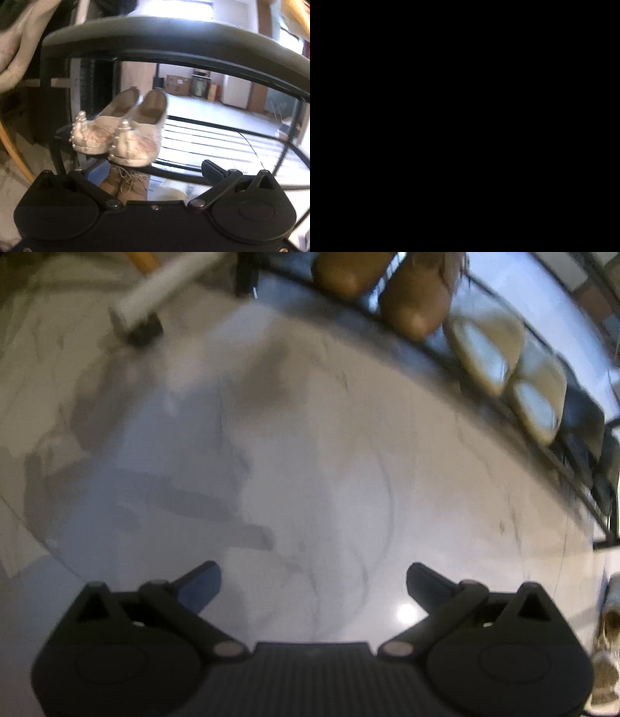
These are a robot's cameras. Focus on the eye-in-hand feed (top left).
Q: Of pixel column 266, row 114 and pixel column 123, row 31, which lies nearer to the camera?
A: pixel column 123, row 31
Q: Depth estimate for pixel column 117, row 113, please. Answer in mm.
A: 336
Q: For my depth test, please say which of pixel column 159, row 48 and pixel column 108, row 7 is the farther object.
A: pixel column 108, row 7
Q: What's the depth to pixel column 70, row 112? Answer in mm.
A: 394
